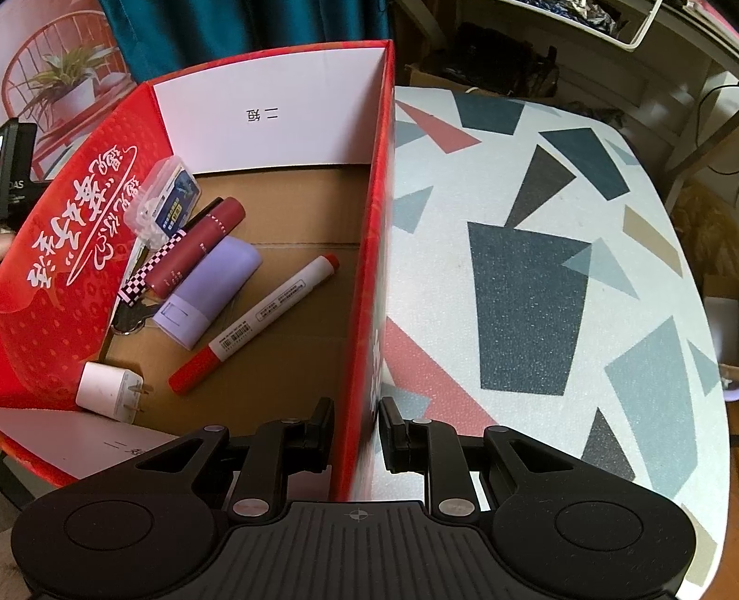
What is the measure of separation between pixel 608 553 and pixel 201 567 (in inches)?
2.59

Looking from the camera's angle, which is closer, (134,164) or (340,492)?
(340,492)

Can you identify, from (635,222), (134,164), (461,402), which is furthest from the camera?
(635,222)

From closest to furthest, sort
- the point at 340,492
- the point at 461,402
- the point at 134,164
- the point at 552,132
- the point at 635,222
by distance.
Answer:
1. the point at 340,492
2. the point at 461,402
3. the point at 134,164
4. the point at 635,222
5. the point at 552,132

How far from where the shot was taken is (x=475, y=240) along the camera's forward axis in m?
0.276

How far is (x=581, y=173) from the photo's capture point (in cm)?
33.0

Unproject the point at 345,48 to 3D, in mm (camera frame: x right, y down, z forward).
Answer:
(-16, -201, 226)

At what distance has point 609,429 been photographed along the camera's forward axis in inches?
7.54

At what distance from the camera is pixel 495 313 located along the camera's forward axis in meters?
0.241

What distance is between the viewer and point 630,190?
0.323 metres

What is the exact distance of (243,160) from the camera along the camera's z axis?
31.1cm

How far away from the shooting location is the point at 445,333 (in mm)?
233

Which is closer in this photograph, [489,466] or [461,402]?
[489,466]

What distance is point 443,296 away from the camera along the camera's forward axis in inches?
9.81

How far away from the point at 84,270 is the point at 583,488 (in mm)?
303

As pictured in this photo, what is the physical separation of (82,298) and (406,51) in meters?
0.963

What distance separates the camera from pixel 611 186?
1.060 ft

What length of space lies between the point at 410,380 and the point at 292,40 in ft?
1.702

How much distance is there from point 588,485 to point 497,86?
0.888 m

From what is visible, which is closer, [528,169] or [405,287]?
[405,287]

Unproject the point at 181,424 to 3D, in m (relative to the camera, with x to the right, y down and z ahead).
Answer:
(-0.126, 0.082, 0.201)

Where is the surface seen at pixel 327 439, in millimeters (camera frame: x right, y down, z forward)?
(-12, 40, 95)

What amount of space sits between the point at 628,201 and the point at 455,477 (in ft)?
1.330
